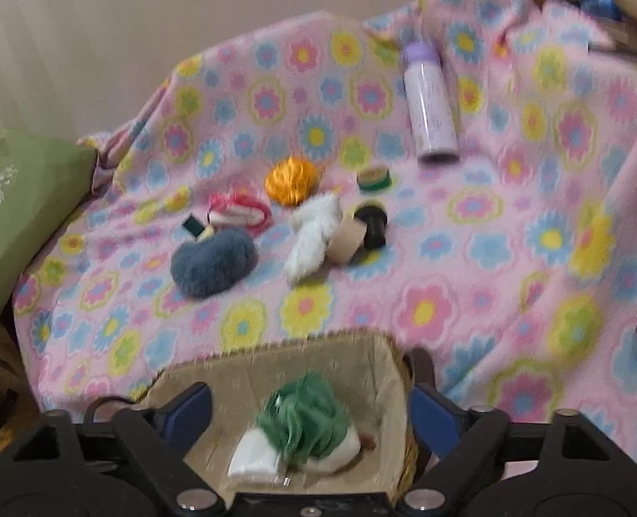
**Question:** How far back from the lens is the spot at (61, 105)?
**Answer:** 25.9 inches

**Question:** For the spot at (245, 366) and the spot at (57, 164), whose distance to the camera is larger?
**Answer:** the spot at (57, 164)

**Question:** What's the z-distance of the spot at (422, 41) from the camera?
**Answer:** 21.7 inches

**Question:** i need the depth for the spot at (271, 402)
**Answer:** 12.6 inches

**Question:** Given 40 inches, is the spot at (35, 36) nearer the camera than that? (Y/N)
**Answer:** Y

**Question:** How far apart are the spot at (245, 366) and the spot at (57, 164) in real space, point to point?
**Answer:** 22.8 inches

